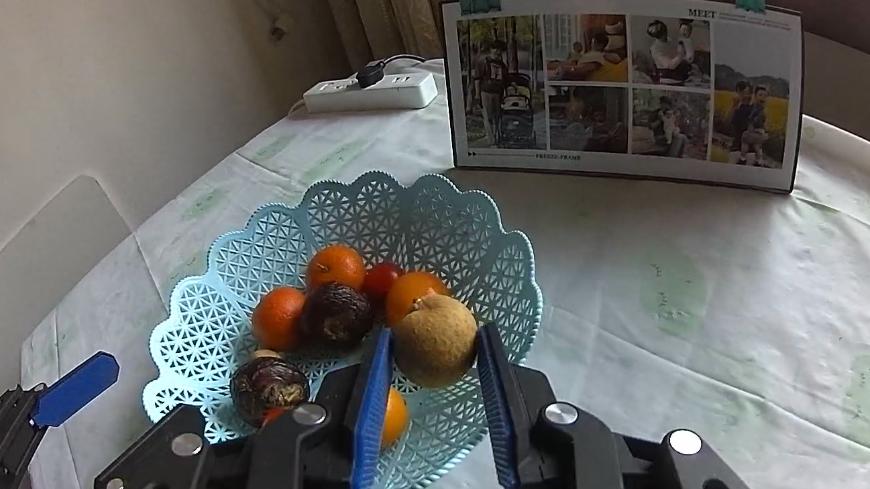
A grasp on the tan round fruit near (x=437, y=334) requires a jaw opening of about 2.4 cm.
Taking depth into account, the red tomato near (x=380, y=276) and the blue basket near (x=440, y=228) are 4.6 cm apart.
The camera sees the blue basket near (x=440, y=228) at a depth of 25.1 cm.
